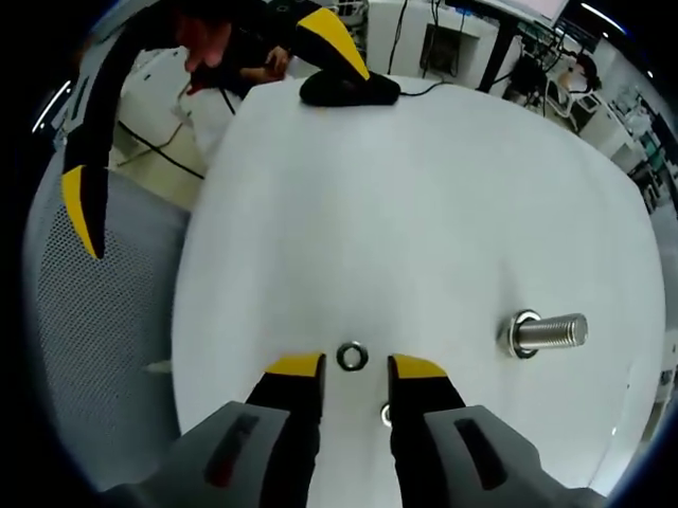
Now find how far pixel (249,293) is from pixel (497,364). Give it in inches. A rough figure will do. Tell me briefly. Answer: Going straight from pixel (497,364) to pixel (249,293) covers 7 inches.
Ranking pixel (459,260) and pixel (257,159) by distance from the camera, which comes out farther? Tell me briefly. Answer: When pixel (459,260) and pixel (257,159) are compared by camera distance, the farther is pixel (257,159).
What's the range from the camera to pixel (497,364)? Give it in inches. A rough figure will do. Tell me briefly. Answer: Pixel (497,364) has a depth from the camera of 5 inches.
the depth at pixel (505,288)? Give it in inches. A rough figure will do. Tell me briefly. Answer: Seen from the camera, pixel (505,288) lies at a depth of 5 inches.
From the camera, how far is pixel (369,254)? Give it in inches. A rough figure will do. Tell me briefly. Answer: Along the camera's viewing axis, pixel (369,254) is 6 inches out.
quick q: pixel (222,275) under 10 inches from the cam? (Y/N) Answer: Y
